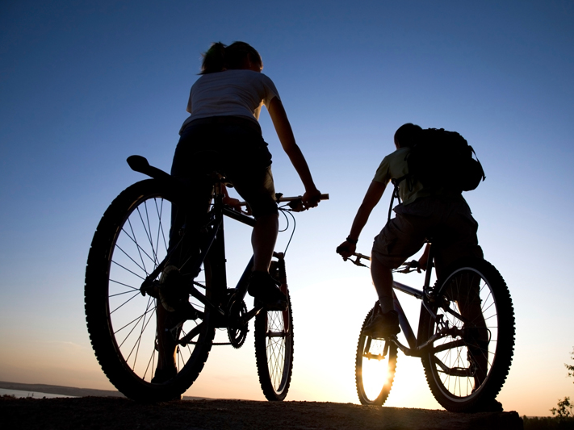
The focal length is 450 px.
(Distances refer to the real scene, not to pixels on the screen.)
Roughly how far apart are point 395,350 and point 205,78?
284 cm

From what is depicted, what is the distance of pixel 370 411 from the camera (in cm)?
237

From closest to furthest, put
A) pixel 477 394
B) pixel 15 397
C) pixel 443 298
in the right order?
pixel 15 397 < pixel 477 394 < pixel 443 298

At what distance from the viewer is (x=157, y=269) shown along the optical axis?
2.24 m

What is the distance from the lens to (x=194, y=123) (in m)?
2.78

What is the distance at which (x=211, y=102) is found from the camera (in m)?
2.87

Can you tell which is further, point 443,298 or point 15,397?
point 443,298

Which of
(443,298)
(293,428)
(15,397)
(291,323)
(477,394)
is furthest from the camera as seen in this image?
(291,323)

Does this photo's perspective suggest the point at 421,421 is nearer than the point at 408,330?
Yes

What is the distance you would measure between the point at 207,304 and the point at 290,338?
2.04 m

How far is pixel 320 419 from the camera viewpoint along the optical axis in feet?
6.81

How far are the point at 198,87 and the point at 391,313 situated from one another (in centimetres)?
224

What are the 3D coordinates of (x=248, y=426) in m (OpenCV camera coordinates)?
(-0.16, 0.85, 1.79)

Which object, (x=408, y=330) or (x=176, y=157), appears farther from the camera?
(x=408, y=330)

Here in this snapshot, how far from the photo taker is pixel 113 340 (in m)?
1.91

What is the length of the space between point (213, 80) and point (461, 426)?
250 centimetres

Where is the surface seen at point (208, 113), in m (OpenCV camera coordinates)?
(-0.49, -0.64, 2.79)

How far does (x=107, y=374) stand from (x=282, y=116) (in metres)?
2.00

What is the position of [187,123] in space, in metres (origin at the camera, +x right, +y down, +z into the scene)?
(-0.63, -0.59, 2.84)

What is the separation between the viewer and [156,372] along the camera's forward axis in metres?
2.35

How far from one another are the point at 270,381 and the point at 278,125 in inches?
86.3

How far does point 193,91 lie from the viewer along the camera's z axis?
3.10 m

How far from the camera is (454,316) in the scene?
294 cm
